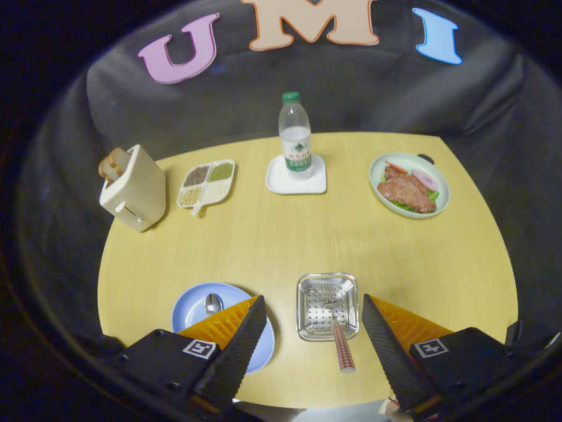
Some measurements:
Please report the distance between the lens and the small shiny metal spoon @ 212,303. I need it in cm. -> About 31.2 centimeters from the camera.
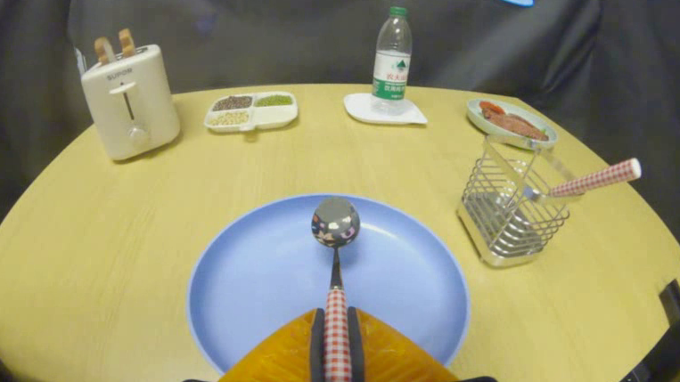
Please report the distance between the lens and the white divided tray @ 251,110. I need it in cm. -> About 47.6 centimeters from the camera.
